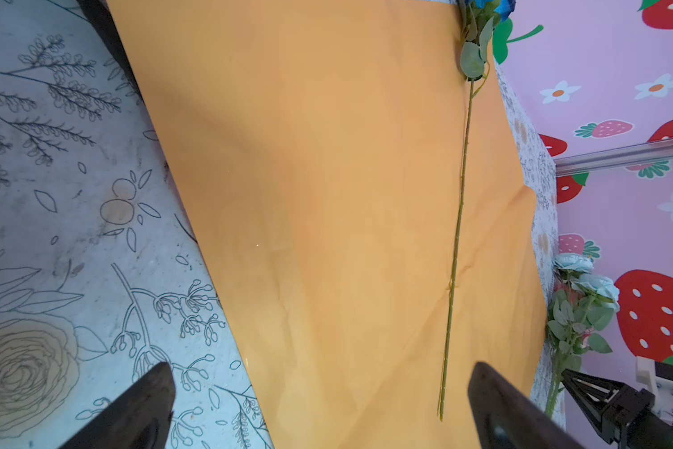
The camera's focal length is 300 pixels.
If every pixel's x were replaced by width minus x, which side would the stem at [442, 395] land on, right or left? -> left
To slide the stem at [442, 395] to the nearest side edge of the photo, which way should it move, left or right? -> right
